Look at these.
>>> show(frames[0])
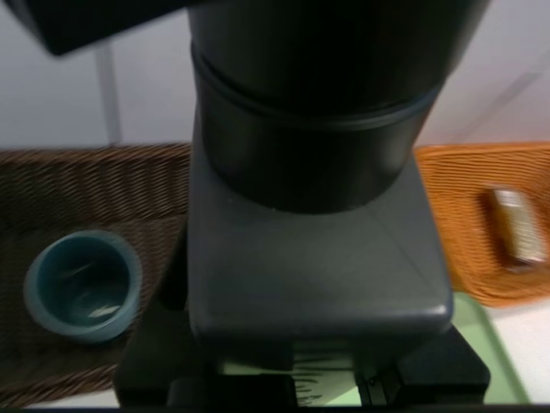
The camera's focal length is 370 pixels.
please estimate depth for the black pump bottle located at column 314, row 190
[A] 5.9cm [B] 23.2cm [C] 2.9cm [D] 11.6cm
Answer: A
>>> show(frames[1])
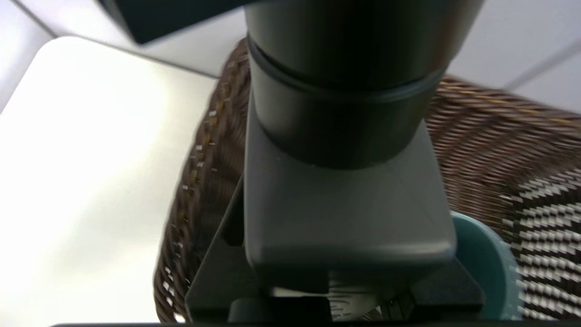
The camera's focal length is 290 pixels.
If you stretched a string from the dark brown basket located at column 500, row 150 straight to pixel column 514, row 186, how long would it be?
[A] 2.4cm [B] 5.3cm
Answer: B
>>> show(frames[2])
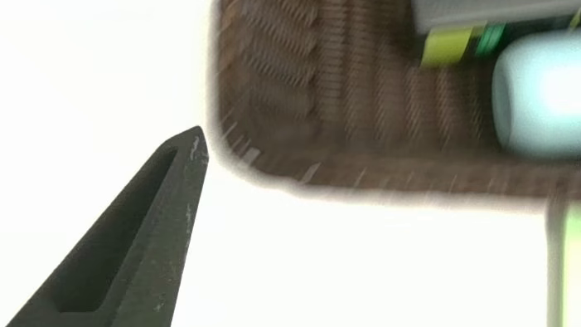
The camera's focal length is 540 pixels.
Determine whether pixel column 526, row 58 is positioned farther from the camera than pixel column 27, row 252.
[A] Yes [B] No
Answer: B
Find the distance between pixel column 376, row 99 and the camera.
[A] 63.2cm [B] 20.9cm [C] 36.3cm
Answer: C
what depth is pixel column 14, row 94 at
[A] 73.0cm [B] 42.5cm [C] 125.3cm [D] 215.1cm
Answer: B
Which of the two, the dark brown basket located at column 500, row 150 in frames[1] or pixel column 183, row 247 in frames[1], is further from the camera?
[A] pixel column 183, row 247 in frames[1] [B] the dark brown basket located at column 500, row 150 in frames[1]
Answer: B
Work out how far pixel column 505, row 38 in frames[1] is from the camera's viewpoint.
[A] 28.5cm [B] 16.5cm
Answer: B
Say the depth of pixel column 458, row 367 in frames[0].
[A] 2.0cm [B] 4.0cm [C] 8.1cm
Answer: C
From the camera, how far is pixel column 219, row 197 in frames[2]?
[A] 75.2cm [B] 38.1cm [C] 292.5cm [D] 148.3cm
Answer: B
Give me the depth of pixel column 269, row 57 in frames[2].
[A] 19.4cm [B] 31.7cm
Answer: B
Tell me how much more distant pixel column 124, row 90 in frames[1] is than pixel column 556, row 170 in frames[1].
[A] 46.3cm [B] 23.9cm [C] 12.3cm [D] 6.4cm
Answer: D
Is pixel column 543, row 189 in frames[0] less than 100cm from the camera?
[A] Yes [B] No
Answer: A
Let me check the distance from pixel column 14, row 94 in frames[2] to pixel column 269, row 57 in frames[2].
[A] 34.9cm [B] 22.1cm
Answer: B
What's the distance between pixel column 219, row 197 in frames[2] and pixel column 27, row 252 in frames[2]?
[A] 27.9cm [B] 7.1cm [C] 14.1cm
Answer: C
